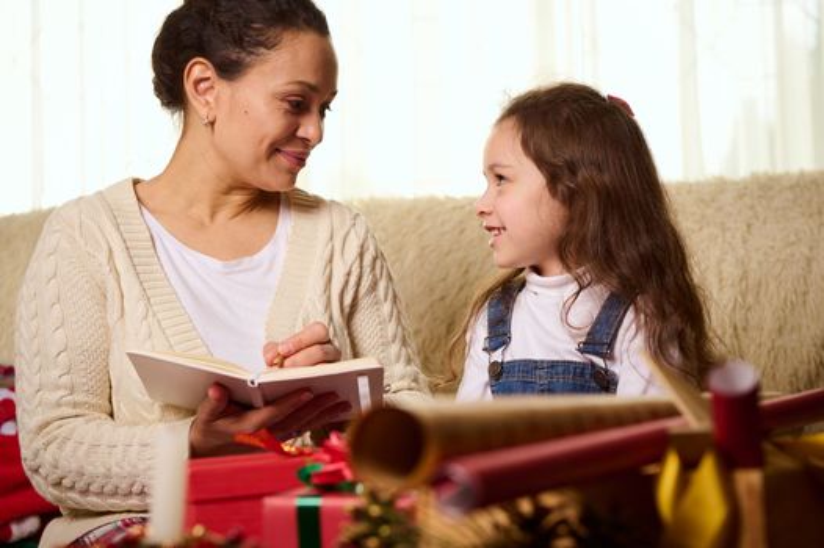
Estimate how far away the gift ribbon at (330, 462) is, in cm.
80.0
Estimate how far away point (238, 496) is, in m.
0.88
